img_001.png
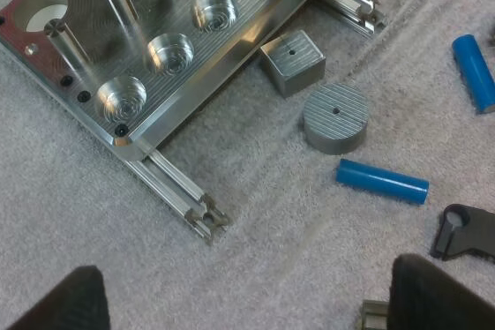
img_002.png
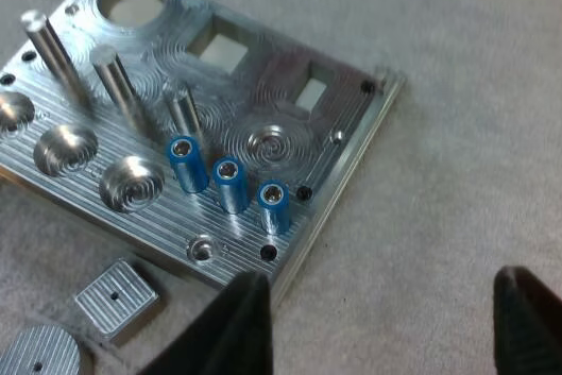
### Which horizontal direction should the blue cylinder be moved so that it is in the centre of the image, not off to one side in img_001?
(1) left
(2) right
1

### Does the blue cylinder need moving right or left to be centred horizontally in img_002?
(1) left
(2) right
2

